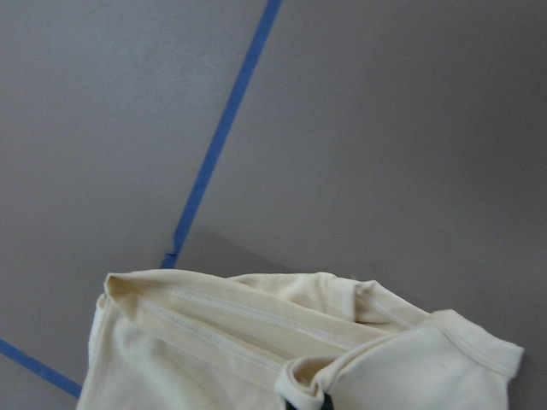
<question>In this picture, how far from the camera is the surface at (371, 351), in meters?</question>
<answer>0.221 meters.</answer>
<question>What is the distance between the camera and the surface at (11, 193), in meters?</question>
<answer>0.327 meters.</answer>
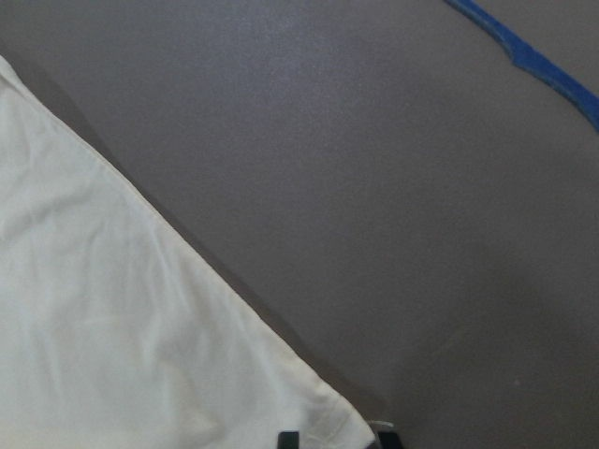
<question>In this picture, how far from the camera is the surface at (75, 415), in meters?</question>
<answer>0.200 meters.</answer>
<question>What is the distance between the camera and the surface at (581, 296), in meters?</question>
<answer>0.153 meters.</answer>
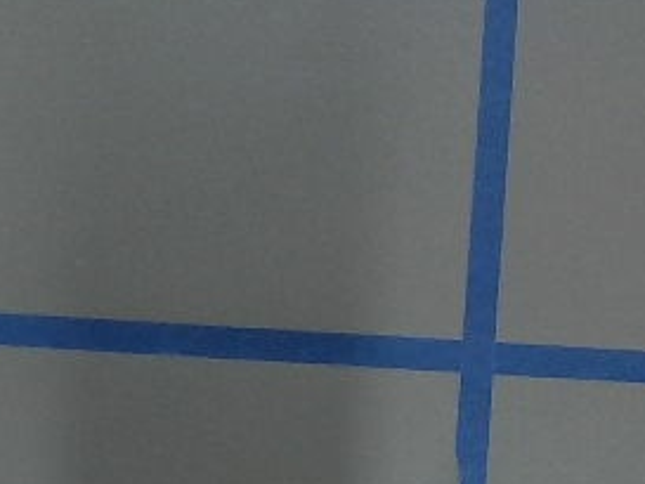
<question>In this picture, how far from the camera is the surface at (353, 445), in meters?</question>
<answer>0.336 meters.</answer>
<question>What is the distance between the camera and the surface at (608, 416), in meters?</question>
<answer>0.324 meters.</answer>
